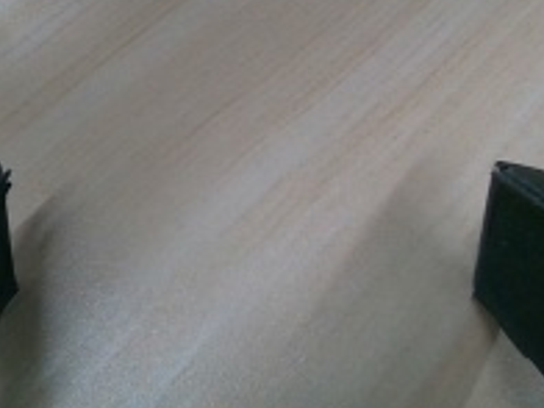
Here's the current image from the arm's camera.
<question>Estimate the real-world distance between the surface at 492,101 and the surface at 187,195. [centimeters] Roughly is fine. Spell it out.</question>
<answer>Six centimetres.</answer>
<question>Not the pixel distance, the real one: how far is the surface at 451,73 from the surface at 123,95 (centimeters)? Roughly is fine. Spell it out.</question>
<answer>Seven centimetres.</answer>
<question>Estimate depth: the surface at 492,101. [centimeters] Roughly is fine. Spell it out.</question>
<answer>Thirteen centimetres.</answer>
